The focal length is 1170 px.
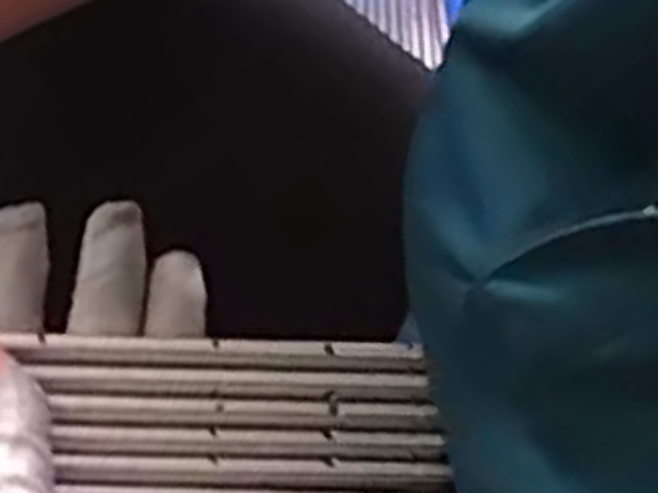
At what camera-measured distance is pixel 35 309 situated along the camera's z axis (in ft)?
1.032

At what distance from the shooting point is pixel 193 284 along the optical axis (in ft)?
1.090

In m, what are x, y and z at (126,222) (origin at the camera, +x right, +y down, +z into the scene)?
(-0.056, -0.007, 0.323)

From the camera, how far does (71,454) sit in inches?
11.84

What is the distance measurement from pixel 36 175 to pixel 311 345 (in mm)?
242

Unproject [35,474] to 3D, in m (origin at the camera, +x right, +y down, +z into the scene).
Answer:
(-0.068, 0.053, 0.269)

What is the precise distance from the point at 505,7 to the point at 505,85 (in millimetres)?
22

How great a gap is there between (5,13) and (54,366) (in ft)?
0.372

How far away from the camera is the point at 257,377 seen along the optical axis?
0.323 m

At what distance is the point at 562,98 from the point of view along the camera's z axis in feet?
0.794

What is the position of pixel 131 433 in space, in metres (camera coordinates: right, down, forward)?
(-0.053, 0.050, 0.309)

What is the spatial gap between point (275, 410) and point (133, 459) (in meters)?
0.042

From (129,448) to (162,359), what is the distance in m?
0.025

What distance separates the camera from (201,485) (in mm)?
306

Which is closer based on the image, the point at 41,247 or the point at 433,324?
the point at 433,324

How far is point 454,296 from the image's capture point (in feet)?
0.889

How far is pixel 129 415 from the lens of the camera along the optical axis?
0.310 metres

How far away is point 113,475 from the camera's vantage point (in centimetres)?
30.1
